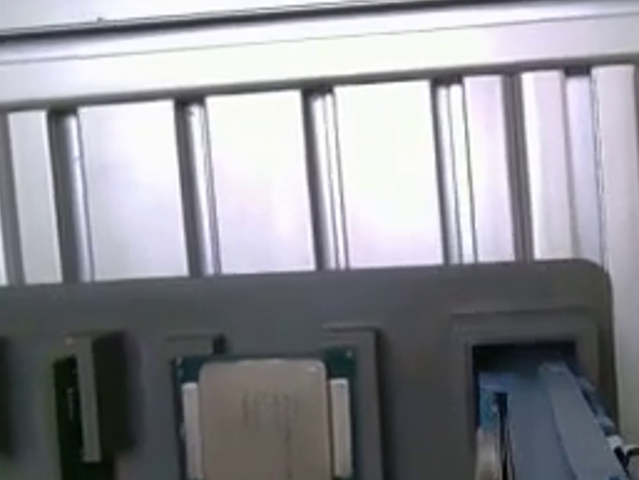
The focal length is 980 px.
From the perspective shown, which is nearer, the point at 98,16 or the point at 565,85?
the point at 565,85

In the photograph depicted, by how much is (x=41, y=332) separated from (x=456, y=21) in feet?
0.514

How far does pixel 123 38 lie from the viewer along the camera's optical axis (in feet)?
1.028

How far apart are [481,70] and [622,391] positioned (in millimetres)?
108

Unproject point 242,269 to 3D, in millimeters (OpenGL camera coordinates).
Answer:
(-23, -9, -307)

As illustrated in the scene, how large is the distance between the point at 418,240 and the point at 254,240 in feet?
0.166

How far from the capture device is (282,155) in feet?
1.003

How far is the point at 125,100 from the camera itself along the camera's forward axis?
1.029 ft

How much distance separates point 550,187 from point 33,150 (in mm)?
159

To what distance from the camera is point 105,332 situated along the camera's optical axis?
301 millimetres

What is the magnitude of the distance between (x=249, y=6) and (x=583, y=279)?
130 millimetres

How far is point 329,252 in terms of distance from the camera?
0.303 m

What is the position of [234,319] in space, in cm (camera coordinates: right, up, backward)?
(-2.4, -2.4, -29.9)

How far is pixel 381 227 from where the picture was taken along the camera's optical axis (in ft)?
0.985

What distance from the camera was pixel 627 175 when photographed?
28.8 cm

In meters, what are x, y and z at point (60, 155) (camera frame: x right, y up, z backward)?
(-0.078, 0.026, -0.319)

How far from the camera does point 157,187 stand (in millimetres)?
312

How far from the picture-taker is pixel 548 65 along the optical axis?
0.292m

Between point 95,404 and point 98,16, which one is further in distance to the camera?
point 98,16

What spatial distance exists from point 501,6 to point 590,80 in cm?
3.5
